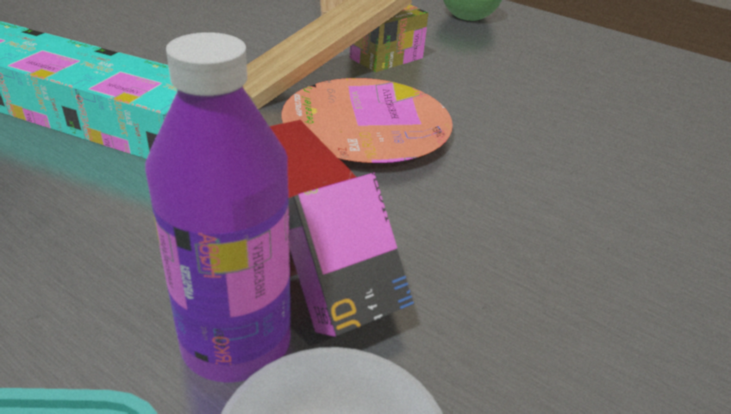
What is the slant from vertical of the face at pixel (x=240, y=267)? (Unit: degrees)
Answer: 0 degrees
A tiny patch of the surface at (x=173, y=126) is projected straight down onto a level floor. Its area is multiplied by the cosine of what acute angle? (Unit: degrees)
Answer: 62 degrees
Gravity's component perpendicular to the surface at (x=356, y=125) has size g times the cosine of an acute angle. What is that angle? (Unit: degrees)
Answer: 0 degrees
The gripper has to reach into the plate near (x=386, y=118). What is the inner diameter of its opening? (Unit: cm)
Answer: 14.5 cm
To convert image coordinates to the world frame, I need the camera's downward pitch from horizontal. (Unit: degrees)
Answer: 37 degrees
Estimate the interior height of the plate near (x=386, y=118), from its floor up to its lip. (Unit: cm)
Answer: 0.9 cm
